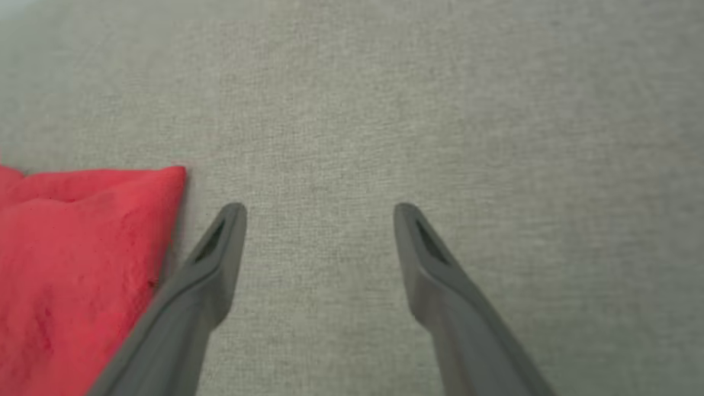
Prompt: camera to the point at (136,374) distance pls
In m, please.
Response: 0.06 m

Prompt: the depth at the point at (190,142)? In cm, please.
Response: 21 cm

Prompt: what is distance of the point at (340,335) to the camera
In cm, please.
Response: 15 cm

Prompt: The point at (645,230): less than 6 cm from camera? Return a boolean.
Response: false

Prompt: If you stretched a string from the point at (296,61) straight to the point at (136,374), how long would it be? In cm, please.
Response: 19 cm

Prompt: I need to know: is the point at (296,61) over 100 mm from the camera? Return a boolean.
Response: true

